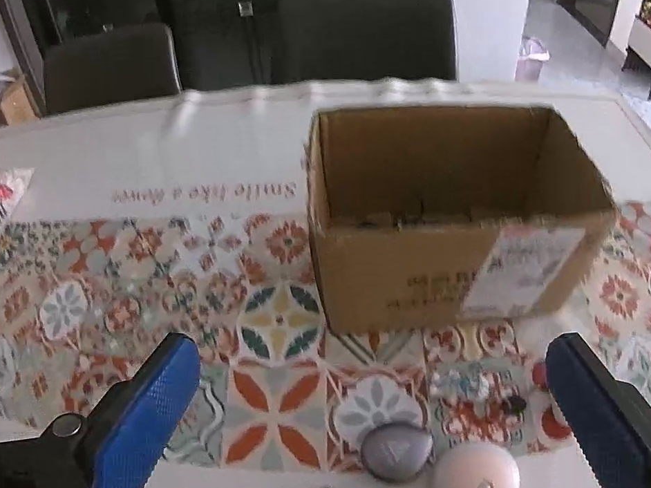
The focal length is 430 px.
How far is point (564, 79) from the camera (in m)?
2.19
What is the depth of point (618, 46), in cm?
235.5
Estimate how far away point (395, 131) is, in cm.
39.0
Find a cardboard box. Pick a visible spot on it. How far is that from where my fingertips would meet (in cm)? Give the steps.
Where the fingertips would meet: pixel (372, 327), depth ≈ 13.1 cm
Cardboard box: pixel (425, 193), depth ≈ 44.9 cm
Forward = object depth - fingertip depth = 44.9 - 13.1 = 31.8 cm
Right of the fingertips ≈ 5.6 cm
Down from the fingertips ≈ -5.9 cm
Total distance = √(forward² + right² + down²) = √(31.8² + 5.6² + (-5.9)²) = 32.8 cm
